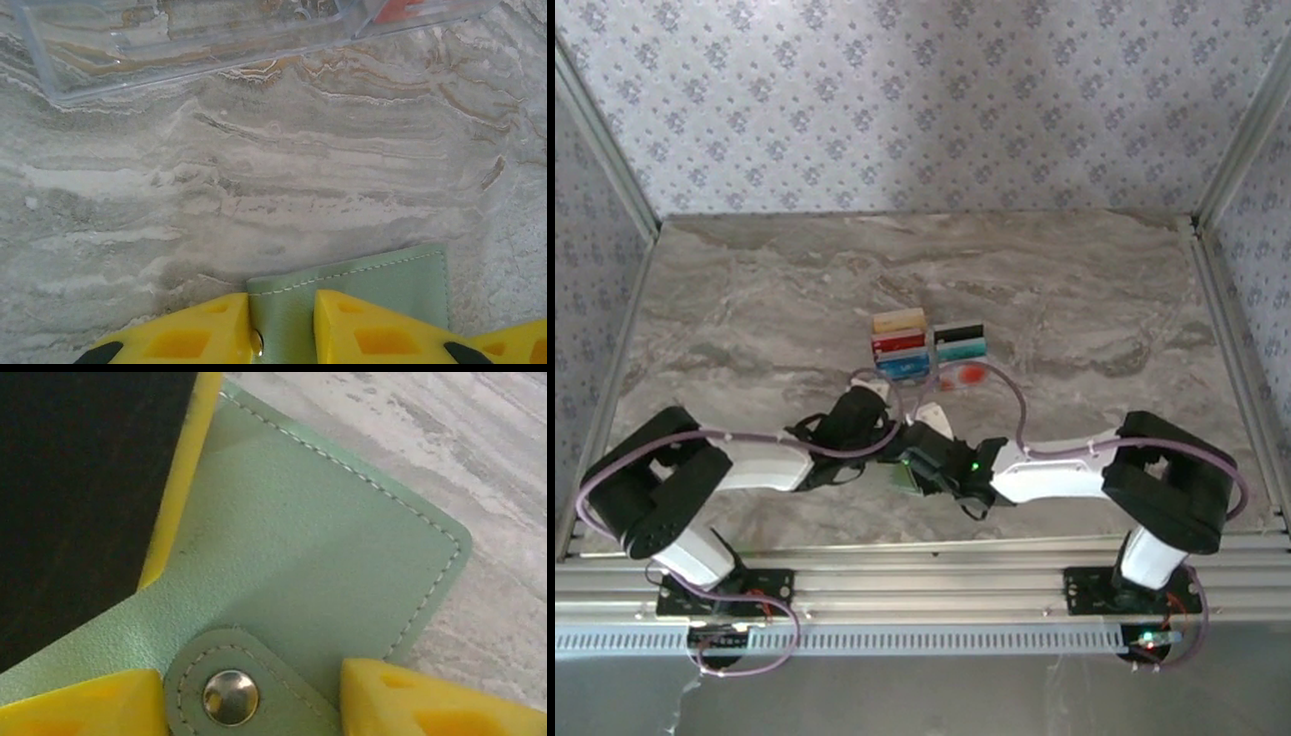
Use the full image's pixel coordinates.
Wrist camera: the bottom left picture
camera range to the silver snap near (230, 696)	93 millimetres
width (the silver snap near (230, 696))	11 millimetres
